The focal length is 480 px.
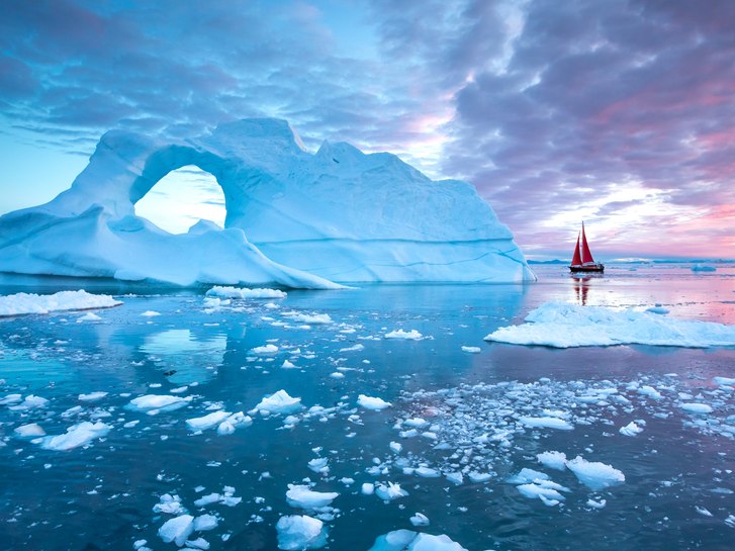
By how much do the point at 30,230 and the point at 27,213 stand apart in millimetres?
966

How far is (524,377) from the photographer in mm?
5558

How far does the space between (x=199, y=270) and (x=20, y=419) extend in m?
17.7

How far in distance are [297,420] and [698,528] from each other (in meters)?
2.87

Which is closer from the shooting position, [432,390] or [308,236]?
[432,390]

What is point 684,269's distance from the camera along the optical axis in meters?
68.7

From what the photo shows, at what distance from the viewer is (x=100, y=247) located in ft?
68.0

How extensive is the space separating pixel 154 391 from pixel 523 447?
12.2 feet

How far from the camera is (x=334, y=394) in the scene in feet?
16.2

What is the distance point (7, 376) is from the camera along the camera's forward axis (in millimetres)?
5728

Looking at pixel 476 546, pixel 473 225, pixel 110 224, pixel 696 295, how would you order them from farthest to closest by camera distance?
pixel 473 225 > pixel 110 224 > pixel 696 295 > pixel 476 546

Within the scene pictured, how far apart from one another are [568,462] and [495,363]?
3.28m

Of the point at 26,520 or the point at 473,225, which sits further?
the point at 473,225

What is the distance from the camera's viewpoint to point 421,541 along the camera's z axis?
2204mm

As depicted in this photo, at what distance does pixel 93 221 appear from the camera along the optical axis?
20.6 metres

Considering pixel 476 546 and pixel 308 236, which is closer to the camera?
pixel 476 546

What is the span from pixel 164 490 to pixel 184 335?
6417 mm

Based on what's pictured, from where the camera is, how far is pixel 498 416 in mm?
4121

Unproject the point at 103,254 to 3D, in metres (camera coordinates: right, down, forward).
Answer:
(-10.91, -0.88, 20.75)

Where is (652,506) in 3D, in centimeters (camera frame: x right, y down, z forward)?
(157, 127, 257)

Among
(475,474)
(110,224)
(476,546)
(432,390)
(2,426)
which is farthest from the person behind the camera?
(110,224)

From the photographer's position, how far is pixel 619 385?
202 inches

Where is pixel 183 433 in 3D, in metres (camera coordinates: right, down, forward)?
(-1.43, 1.23, 3.85)
